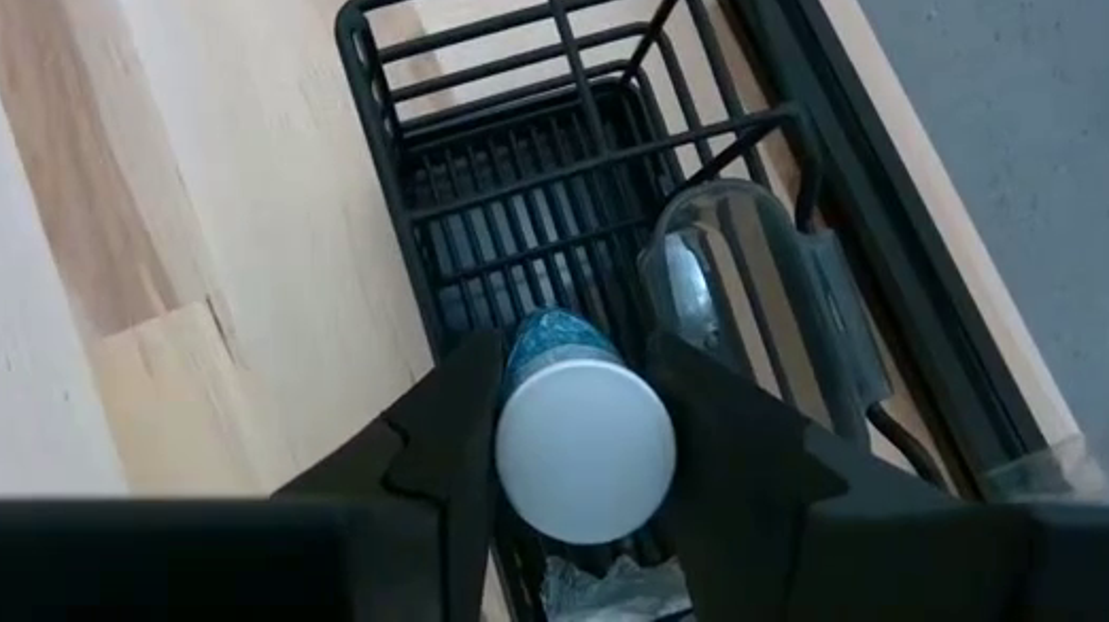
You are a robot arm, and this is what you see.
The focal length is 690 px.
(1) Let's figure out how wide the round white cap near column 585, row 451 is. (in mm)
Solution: It measures about 21 mm.
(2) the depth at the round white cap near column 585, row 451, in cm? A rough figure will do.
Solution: Maybe 8 cm.
